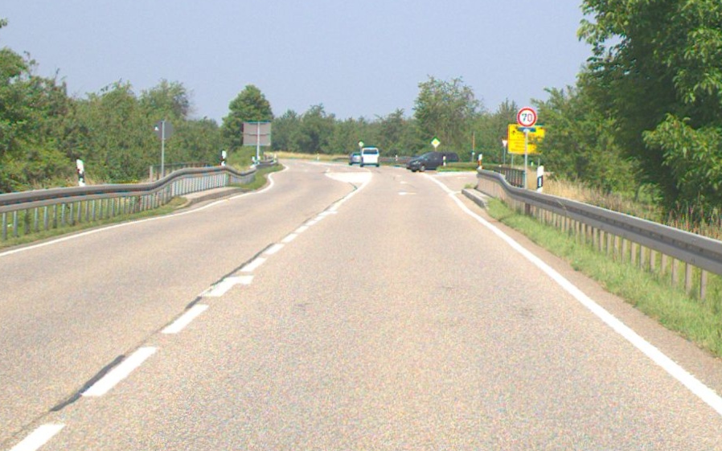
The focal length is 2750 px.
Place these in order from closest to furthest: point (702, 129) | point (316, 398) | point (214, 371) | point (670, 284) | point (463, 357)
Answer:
point (316, 398) → point (214, 371) → point (463, 357) → point (670, 284) → point (702, 129)

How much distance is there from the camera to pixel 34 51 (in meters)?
62.9

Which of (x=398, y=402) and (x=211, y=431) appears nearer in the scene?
(x=211, y=431)

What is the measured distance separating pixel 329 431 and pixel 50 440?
1587mm

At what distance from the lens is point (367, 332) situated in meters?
22.7

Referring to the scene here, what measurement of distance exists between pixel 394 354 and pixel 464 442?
5.92m

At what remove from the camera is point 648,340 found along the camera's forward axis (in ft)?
71.8

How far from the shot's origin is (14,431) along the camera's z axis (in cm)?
1466

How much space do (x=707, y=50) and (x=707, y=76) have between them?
0.52 m

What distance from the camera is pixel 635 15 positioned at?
54.2 metres

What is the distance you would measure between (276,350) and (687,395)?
14.2ft

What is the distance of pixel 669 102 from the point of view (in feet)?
183

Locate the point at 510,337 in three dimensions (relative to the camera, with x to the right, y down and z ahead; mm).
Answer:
(1206, 897, 22237)

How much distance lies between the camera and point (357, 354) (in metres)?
20.4

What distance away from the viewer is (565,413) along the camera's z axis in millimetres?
15974

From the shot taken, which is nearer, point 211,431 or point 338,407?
point 211,431

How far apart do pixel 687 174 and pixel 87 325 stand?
37.8 metres

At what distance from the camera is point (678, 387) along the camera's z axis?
58.3ft

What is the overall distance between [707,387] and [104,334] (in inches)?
243

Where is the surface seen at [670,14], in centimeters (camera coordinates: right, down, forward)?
(611, -414, 5418)

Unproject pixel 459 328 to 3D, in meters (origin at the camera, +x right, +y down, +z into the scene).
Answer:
(0.83, 0.87, 23.31)

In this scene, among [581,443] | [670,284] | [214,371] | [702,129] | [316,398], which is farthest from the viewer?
[702,129]

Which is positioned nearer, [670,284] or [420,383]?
[420,383]
